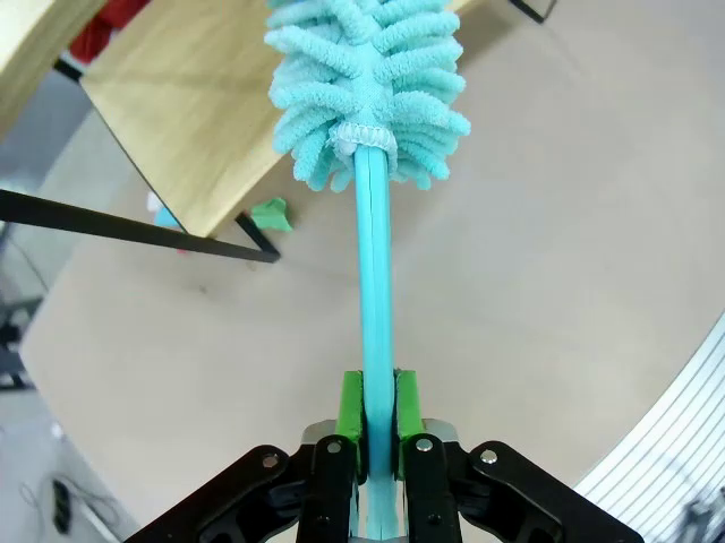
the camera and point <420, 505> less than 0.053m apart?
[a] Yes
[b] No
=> [b]
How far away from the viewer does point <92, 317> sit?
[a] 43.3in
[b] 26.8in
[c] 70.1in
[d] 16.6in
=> [d]
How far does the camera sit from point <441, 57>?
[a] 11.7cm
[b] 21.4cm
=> [a]
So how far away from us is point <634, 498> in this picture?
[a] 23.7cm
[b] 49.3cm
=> [b]
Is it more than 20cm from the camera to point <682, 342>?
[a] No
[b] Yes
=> [b]
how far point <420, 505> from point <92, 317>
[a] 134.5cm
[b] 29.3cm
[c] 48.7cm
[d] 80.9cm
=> [c]
